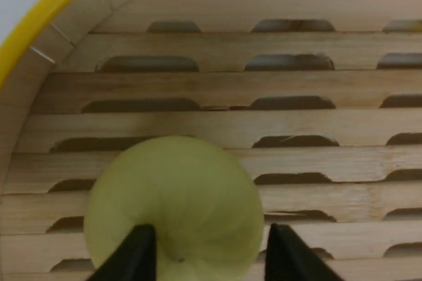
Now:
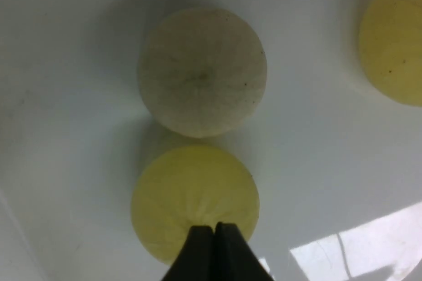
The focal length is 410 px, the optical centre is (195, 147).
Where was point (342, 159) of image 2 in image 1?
out of view
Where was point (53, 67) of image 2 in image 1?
out of view
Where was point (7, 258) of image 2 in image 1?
out of view
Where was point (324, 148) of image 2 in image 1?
out of view
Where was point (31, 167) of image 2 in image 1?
out of view
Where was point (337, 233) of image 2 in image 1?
out of view
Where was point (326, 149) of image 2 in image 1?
out of view
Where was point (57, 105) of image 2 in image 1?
out of view
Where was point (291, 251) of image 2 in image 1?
out of view
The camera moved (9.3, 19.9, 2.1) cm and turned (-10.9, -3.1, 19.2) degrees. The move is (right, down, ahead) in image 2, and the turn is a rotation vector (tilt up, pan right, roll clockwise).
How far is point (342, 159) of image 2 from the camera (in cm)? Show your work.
Match in image 1: out of view, so can't triangulate
Depth ≈ 19.5 cm
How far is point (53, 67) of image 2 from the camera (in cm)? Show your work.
Match in image 1: out of view, so can't triangulate
Depth ≈ 18.3 cm
